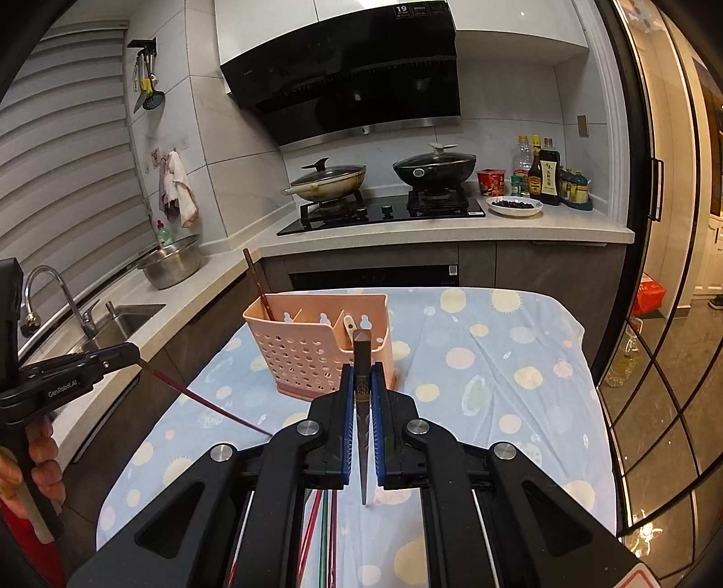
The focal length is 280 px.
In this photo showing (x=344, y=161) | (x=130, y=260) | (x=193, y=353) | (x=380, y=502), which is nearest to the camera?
(x=380, y=502)

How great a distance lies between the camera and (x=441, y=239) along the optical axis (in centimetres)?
78.0

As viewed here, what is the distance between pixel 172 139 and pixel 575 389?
138.9cm

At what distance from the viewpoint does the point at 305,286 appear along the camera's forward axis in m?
1.003

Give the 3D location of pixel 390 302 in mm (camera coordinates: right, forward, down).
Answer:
(54, 563, -3)

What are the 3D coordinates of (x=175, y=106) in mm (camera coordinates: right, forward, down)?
(-727, 690, -760)

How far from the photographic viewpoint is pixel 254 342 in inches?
21.34

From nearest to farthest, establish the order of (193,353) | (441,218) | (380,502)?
(380,502)
(193,353)
(441,218)

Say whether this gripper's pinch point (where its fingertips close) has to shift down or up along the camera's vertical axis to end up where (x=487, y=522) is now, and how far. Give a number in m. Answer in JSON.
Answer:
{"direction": "down", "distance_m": 0.022}

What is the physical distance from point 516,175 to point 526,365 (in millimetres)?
1008

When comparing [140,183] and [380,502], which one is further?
[140,183]

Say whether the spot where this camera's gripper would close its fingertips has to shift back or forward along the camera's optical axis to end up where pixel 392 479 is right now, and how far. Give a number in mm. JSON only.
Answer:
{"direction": "back", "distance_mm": 65}

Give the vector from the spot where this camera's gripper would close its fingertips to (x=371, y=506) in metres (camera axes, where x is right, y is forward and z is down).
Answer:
(0.007, 0.115, 0.181)

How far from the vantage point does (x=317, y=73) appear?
0.768m

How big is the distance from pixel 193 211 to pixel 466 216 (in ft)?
3.209

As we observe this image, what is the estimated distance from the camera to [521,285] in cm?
79.7

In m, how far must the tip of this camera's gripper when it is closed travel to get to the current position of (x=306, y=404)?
0.294

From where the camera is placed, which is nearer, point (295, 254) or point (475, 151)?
point (295, 254)

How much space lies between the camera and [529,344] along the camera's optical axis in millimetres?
406

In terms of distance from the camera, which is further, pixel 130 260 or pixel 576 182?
pixel 130 260

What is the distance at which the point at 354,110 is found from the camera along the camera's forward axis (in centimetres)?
101.5

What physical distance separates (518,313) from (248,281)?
82.1 cm

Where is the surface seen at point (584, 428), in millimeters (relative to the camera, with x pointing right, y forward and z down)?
(286, 249, 160)

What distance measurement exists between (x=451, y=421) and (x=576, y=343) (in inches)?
10.78

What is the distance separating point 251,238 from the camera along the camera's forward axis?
1085 mm

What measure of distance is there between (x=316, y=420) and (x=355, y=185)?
3.558 feet

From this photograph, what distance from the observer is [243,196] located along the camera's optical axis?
3.403 feet
